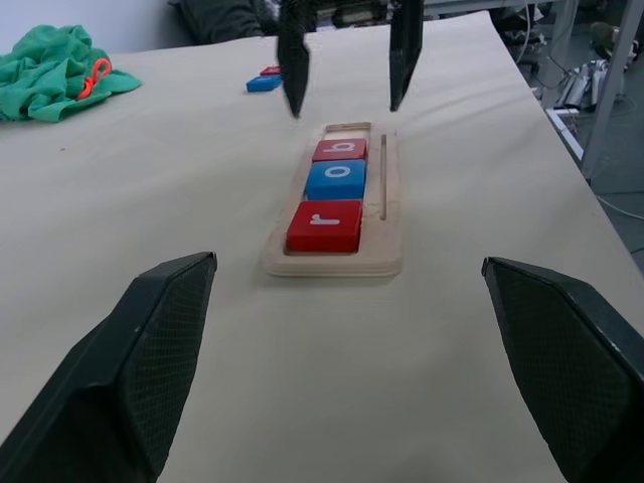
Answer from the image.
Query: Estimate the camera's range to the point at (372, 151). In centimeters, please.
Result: 24.4 centimeters
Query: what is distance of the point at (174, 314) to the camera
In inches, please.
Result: 2.9 inches
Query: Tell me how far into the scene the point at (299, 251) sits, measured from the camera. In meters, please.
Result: 0.174 meters
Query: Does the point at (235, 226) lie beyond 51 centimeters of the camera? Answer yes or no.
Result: no
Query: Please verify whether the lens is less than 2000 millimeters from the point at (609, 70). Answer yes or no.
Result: yes
